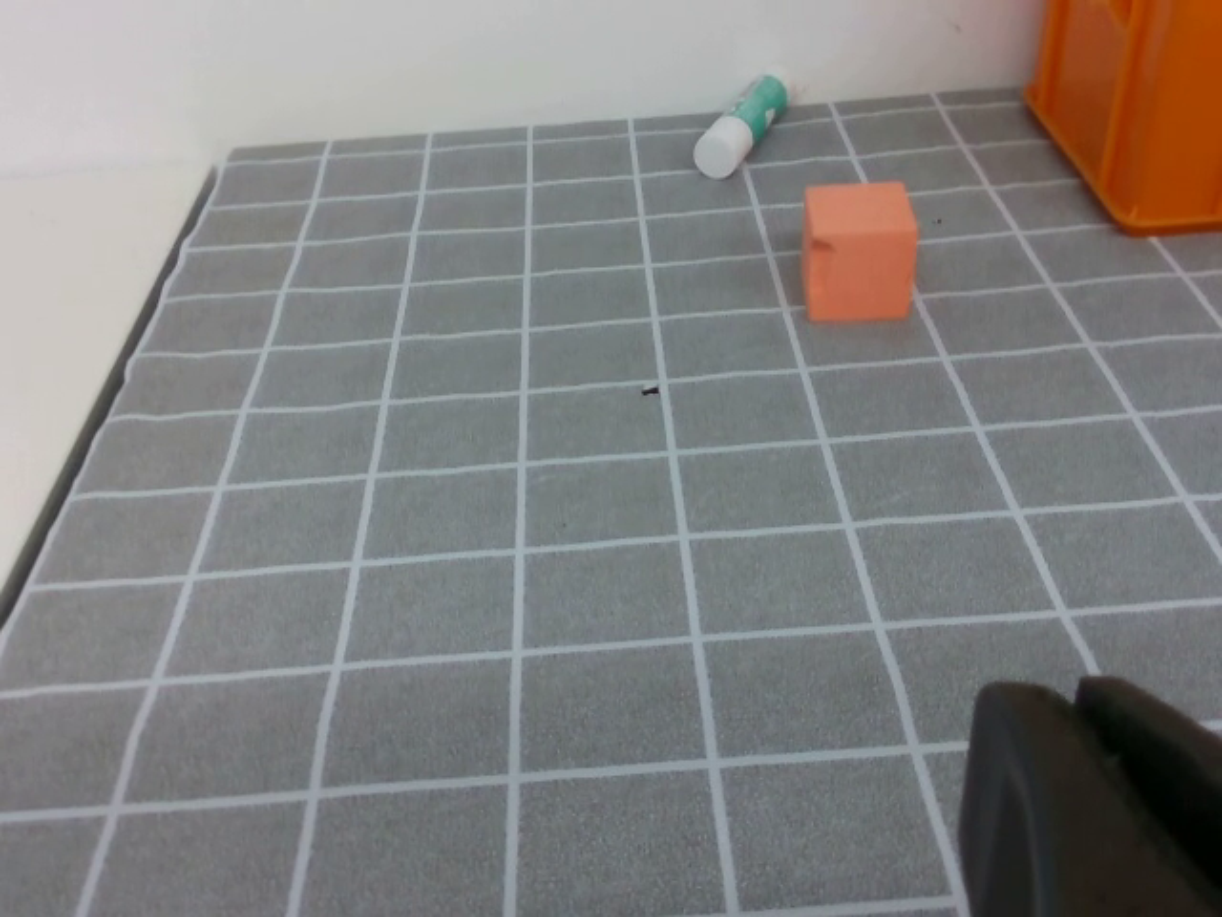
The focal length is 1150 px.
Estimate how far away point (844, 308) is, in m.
0.43
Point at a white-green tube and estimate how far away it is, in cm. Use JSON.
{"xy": [739, 125], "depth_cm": 53.4}
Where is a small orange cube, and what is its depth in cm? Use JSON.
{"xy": [858, 247], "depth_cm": 41.3}
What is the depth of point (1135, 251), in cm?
45.7
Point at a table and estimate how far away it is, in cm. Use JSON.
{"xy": [573, 574], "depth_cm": 34.0}
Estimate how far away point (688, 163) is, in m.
0.55
